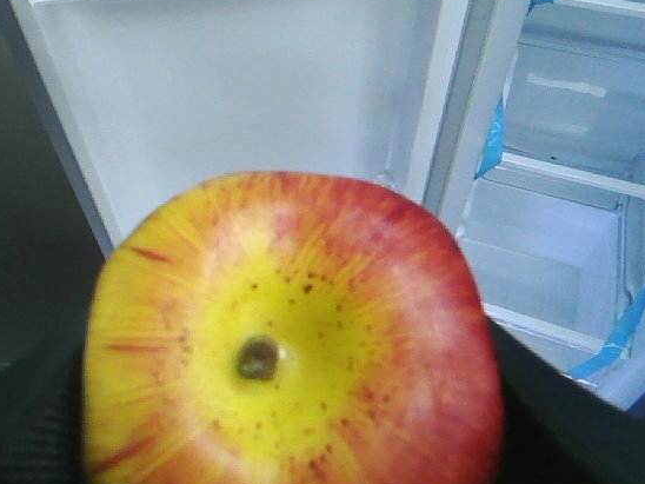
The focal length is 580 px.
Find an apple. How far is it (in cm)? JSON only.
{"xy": [290, 303], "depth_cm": 8.8}
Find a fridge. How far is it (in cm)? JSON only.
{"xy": [572, 220], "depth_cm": 114.2}
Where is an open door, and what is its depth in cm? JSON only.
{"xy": [254, 79], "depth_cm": 49.5}
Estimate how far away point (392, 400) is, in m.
0.100
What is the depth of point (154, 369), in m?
0.104
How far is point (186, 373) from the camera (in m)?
0.105
